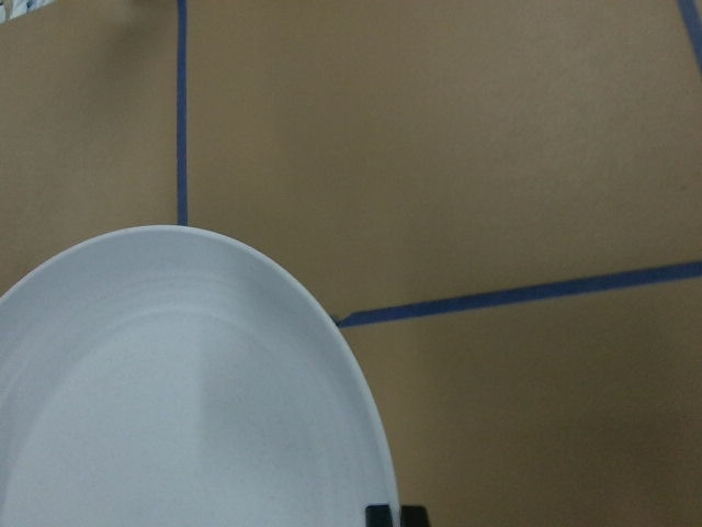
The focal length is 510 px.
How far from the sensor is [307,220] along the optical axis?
0.39 meters

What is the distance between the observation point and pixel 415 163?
0.37 m

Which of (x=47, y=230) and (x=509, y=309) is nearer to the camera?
(x=509, y=309)

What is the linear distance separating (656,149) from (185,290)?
0.972ft

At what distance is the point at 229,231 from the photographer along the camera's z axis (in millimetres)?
410

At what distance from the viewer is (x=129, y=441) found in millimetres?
200

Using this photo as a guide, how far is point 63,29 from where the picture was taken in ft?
1.77

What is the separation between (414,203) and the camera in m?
0.36

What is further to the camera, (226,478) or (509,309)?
(509,309)

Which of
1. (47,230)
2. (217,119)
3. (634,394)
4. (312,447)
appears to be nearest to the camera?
(312,447)

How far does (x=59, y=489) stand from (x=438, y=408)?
0.21 m

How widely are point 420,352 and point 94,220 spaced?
321 millimetres

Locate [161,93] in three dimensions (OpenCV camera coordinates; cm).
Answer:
(-17.7, -15.6, 47.1)

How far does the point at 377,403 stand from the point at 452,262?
10.7cm

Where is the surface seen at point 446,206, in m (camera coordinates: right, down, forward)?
(0.066, -0.038, 0.355)

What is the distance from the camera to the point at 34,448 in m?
0.21

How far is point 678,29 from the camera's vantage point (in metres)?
0.33

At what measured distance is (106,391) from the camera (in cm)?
20.7

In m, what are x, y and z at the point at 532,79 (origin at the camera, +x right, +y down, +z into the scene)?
(0.127, -0.129, 0.358)

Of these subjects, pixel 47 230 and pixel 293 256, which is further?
pixel 47 230

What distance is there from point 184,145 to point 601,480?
0.40 metres

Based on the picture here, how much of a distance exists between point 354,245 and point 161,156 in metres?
0.21

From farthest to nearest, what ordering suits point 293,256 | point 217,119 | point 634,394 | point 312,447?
point 217,119 → point 293,256 → point 634,394 → point 312,447
